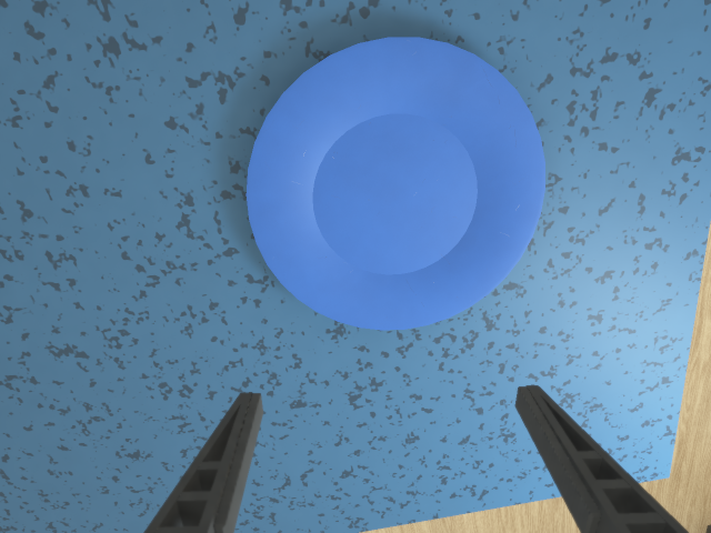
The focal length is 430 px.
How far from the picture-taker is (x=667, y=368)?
404 millimetres

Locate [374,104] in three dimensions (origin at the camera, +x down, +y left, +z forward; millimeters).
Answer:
(-107, -13, 287)

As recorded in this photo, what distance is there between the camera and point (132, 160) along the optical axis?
0.302 metres

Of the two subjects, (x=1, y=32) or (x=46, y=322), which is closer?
(x=1, y=32)

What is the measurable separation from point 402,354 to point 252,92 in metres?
0.243

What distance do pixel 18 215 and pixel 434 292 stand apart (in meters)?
0.316

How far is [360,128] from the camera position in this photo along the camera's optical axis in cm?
29.6

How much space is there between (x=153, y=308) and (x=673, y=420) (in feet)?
1.655

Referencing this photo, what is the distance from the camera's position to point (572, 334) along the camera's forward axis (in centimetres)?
38.3

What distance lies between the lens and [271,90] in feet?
0.942

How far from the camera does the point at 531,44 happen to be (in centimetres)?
28.3

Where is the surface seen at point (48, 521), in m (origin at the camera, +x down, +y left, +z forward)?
(0.267, 0.322, 0.453)

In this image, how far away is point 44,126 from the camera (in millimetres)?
290

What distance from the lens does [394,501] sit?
1.526 feet

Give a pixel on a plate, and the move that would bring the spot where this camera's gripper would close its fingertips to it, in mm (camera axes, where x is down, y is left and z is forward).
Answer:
[396,183], offset (-95, -20, 198)

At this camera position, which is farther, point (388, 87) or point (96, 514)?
point (96, 514)

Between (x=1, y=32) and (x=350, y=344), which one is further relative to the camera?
(x=350, y=344)

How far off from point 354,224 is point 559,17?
190mm
